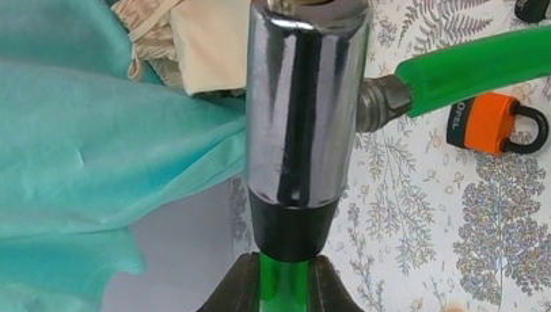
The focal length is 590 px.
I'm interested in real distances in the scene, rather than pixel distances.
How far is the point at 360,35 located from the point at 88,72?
1.783 ft

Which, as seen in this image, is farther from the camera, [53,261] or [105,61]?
[105,61]

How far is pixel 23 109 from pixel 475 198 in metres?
0.395

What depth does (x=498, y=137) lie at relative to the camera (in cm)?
40.1

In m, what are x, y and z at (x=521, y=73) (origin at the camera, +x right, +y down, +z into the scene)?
(0.058, -0.019, 0.137)

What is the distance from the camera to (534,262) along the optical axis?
0.391 metres

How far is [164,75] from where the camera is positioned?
2.306ft

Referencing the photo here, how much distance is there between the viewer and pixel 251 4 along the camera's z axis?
102 millimetres

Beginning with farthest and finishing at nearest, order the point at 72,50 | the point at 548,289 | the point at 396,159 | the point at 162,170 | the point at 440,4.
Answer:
the point at 72,50 → the point at 162,170 → the point at 396,159 → the point at 440,4 → the point at 548,289

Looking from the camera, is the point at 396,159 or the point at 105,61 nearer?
the point at 396,159

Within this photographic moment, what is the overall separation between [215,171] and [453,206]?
0.231m

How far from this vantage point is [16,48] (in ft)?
1.898

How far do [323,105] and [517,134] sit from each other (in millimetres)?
343

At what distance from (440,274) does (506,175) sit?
0.100 metres

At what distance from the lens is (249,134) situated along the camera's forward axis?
0.382ft

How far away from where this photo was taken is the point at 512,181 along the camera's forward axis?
1.340 feet

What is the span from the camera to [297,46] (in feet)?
0.322

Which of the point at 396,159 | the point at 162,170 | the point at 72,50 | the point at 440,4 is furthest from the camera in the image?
the point at 72,50

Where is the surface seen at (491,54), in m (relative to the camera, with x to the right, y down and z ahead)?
(0.050, -0.023, 0.134)

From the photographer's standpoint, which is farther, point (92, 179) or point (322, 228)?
point (92, 179)

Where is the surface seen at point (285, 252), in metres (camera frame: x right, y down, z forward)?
(0.002, 0.022, 0.128)

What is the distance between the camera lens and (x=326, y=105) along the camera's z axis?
0.344 feet

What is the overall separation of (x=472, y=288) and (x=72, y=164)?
355 millimetres
